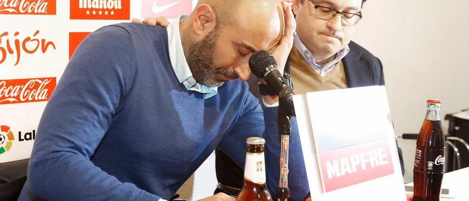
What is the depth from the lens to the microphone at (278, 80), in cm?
112.8
